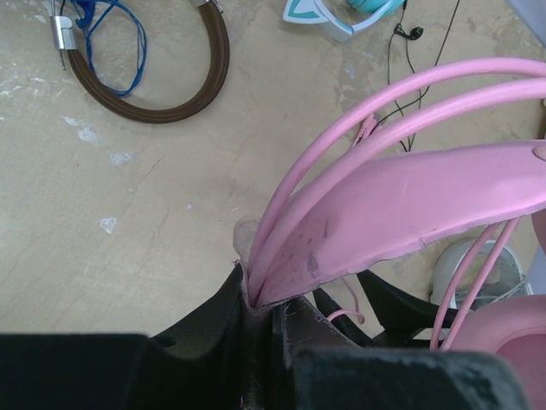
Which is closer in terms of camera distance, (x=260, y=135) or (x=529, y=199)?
(x=529, y=199)

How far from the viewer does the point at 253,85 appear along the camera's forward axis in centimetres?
42.8

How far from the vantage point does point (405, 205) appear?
9.6cm

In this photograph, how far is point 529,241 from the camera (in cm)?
71.5

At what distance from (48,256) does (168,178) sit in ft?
0.456

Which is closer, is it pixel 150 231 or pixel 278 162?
pixel 150 231

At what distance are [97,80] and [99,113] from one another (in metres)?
0.042

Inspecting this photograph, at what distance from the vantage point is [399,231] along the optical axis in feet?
0.304

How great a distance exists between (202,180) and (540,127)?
629 mm

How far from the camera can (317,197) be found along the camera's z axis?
10.2cm

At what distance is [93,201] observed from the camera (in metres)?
0.382

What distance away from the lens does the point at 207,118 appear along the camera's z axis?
1.357 feet

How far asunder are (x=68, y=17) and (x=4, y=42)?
57 mm

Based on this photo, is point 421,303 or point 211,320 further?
point 421,303

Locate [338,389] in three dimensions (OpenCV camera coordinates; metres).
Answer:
(0.006, 0.015, 0.031)

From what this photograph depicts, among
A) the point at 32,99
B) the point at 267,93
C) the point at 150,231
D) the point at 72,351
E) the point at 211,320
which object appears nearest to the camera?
the point at 72,351

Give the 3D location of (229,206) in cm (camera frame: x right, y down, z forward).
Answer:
(-5.1, 0.2, 44.3)

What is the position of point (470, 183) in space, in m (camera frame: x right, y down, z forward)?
(0.052, -0.006, 0.096)

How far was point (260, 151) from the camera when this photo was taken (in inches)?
17.60

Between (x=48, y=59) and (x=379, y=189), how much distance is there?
0.362m

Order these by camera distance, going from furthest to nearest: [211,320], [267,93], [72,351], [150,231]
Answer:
[267,93] > [150,231] > [211,320] > [72,351]

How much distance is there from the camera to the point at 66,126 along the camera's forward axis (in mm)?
361

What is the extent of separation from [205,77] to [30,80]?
161 millimetres
